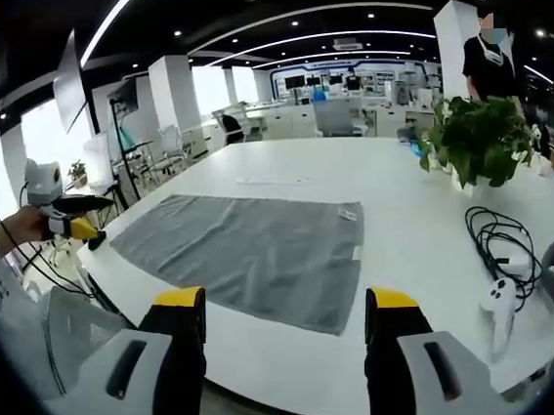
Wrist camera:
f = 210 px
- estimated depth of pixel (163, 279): 37.4 centimetres
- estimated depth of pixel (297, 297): 30.9 centimetres
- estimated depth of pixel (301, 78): 511.1 centimetres
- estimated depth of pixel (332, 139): 108.6 centimetres
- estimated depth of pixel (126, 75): 338.2 centimetres
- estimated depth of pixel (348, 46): 467.8 centimetres
